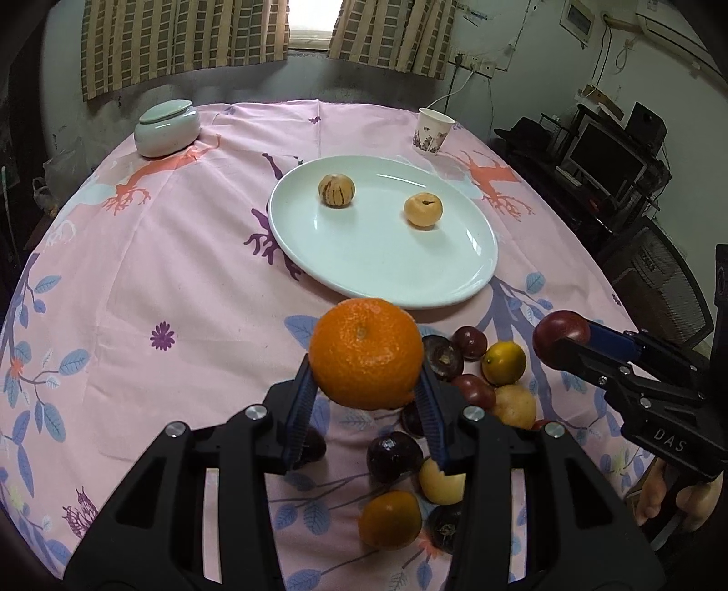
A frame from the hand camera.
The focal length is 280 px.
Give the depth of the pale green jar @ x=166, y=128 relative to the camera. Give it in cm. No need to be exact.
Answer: 34 centimetres.
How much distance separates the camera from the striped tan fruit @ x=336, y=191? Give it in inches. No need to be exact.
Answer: 12 inches.
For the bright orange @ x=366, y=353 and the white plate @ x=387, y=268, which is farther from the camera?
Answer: The white plate.
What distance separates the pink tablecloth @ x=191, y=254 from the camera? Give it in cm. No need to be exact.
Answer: 25 centimetres.
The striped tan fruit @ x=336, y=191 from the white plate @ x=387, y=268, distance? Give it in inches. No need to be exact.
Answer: 4 inches.
